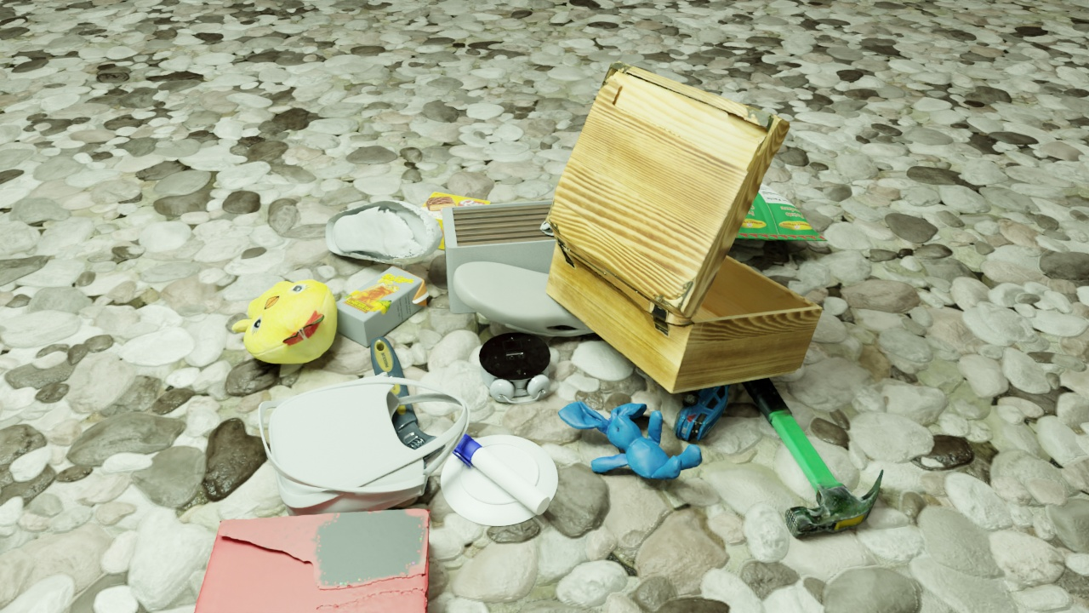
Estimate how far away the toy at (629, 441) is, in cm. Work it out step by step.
Opposite edges: (559, 412), (701, 461)
Real span ≈ 17.6 cm
Apparent span = √((701 - 559)² + (461 - 412)²) = 150 px
Focal length ≈ 780 px
Depth = focal length · real span / apparent span = 780 · 17.6 / 150 = 91.5 cm
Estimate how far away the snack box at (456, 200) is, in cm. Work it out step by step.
Opposite edges: (487, 200), (439, 249)
Real span ≈ 11.3 cm
Apparent span = √((487 - 439)² + (249 - 200)²) = 69 px
Depth = focal length · real span / apparent span = 780 · 11.3 / 69 = 127.7 cm
